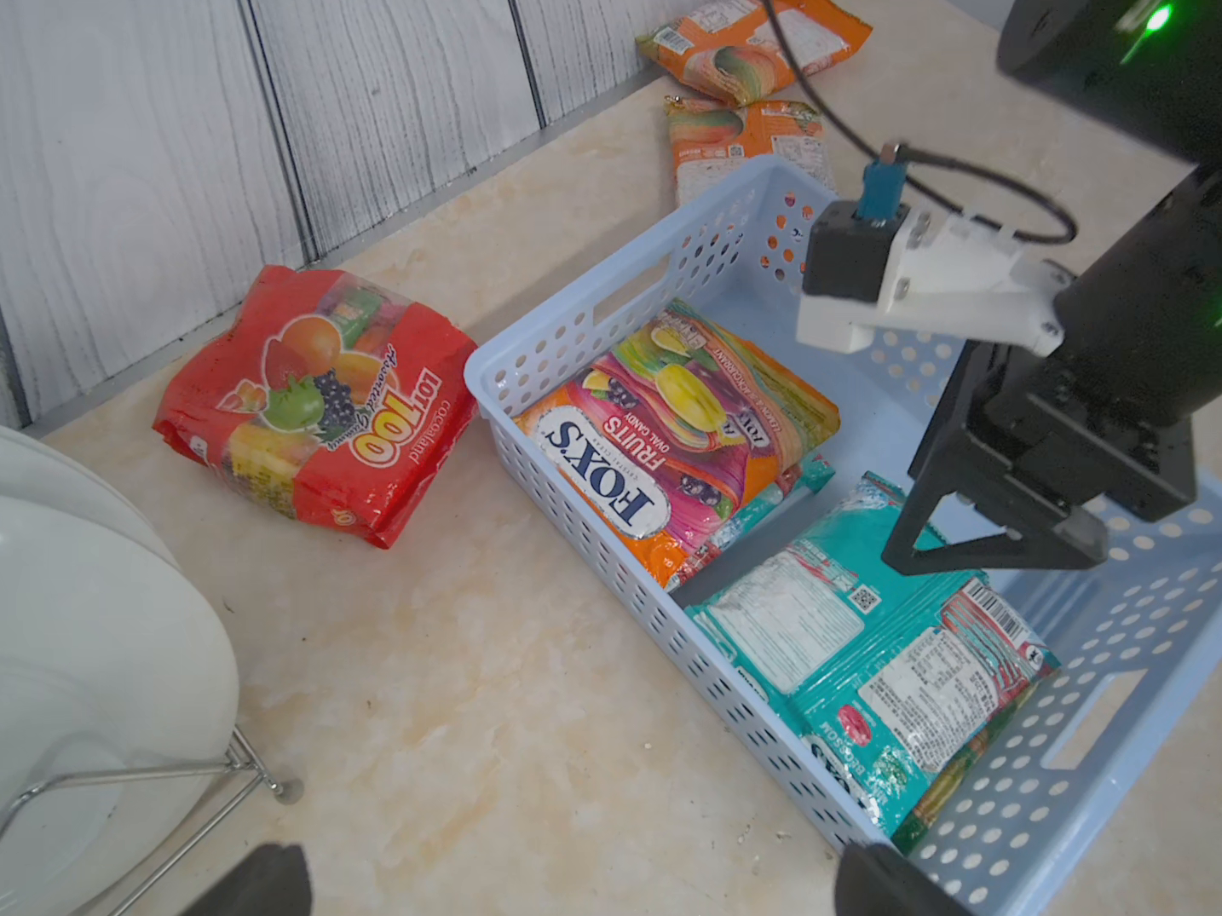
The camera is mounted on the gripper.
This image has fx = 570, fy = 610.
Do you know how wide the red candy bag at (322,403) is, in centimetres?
15.1
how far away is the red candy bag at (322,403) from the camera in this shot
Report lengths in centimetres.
33.0
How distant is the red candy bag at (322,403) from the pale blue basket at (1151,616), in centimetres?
44.8
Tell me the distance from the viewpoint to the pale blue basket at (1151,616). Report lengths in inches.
11.2
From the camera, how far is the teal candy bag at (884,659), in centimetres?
27.1
